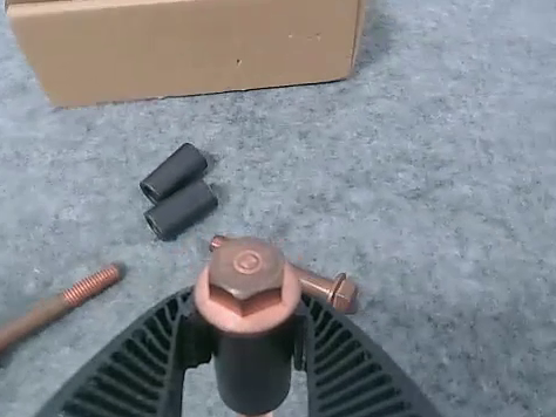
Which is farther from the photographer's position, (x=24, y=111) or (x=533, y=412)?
(x=24, y=111)

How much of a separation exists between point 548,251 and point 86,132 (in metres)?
0.262

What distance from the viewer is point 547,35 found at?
0.348m

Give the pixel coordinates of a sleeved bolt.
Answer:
(248, 278)

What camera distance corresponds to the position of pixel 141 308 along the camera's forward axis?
253 millimetres

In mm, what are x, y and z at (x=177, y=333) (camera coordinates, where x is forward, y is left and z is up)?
(109, 21, -26)

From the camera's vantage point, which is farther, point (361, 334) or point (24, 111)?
point (24, 111)

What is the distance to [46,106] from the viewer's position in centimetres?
33.0

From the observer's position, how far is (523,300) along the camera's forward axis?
246mm

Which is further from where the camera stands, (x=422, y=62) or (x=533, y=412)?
(x=422, y=62)

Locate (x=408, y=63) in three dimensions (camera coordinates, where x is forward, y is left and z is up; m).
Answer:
(0.337, -0.083, 0.092)

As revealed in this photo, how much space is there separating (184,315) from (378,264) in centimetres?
16.1

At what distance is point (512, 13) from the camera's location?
363 mm

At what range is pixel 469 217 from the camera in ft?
0.892

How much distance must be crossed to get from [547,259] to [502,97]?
11.0cm

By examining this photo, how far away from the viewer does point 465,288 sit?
25.0cm

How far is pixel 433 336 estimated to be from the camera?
23.9 cm

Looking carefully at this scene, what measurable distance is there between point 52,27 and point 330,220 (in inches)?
7.01
